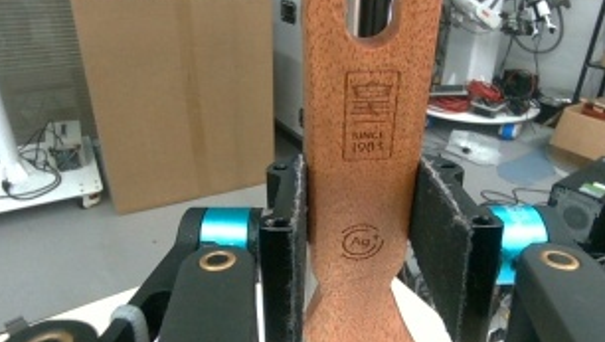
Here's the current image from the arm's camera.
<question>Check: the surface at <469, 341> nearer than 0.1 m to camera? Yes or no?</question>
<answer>Yes</answer>
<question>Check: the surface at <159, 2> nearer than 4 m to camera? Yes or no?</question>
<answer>Yes</answer>
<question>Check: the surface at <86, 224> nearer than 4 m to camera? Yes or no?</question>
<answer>Yes</answer>
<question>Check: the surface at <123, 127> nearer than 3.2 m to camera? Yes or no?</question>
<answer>Yes</answer>
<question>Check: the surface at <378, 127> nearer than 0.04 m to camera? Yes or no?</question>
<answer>No</answer>
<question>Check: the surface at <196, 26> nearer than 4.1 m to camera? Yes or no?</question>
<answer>Yes</answer>
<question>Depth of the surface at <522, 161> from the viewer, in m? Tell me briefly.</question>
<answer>2.37 m or so.</answer>
